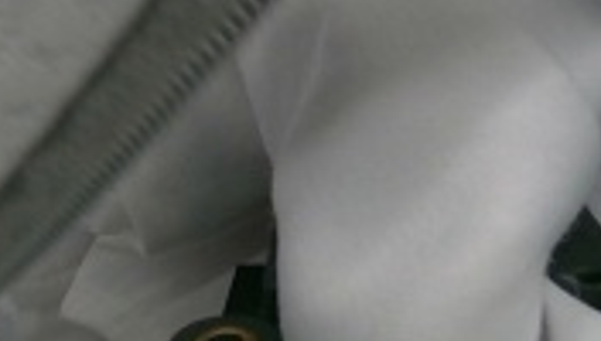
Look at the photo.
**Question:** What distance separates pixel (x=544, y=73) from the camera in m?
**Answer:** approximately 0.068 metres

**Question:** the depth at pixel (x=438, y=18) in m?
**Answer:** approximately 0.073 metres

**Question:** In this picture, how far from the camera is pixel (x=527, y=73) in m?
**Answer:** approximately 0.068 metres

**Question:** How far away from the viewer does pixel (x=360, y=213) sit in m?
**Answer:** approximately 0.068 metres

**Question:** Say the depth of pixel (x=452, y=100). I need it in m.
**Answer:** approximately 0.069 metres

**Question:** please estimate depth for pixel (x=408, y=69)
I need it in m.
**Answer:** approximately 0.072 metres

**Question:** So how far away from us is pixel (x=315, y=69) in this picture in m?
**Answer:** approximately 0.079 metres

